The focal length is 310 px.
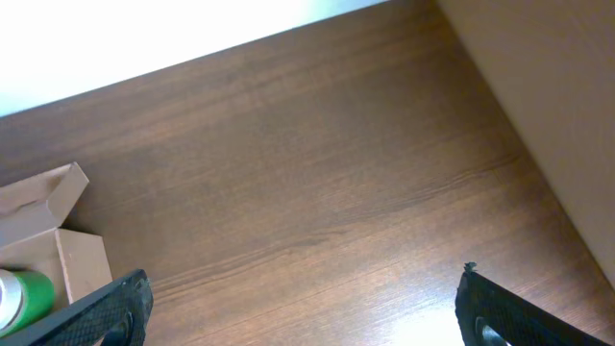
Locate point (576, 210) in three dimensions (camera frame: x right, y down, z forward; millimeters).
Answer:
(465, 65, 530)

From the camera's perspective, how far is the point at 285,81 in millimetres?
610

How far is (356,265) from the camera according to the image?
1.673 feet

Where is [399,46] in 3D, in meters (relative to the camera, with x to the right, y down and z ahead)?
(0.195, -0.259, 0.641)

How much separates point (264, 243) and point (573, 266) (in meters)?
0.519

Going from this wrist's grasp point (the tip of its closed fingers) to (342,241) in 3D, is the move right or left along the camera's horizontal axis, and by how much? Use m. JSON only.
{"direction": "right", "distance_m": 0.063}

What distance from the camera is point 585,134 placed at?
0.473 metres

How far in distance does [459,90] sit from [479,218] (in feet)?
0.831

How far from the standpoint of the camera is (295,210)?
1.753 ft

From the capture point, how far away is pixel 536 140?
1.834 feet

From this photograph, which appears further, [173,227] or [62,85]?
[62,85]

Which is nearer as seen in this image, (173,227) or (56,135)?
(173,227)

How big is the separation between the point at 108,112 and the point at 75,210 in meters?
0.187

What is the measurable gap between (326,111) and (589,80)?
397 millimetres

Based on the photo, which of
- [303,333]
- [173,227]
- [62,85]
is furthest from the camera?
[62,85]

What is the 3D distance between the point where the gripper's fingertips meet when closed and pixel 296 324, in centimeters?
43.6

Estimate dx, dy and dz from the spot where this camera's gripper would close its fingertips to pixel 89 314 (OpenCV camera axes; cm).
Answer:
(-4.8, -0.3, -2.6)

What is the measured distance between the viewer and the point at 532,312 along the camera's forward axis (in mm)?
67

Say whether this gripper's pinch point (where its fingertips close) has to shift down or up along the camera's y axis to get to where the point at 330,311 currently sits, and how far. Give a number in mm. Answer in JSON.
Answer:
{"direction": "down", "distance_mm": 184}

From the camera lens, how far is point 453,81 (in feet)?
2.034

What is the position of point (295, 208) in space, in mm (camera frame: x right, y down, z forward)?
(-16, 61, 535)

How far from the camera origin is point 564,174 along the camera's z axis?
1.732ft

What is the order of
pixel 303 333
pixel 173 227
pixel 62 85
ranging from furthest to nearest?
pixel 62 85, pixel 173 227, pixel 303 333

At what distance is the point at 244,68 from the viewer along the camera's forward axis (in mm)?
616

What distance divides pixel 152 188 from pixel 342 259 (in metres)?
0.347

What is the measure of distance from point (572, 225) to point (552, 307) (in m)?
0.148
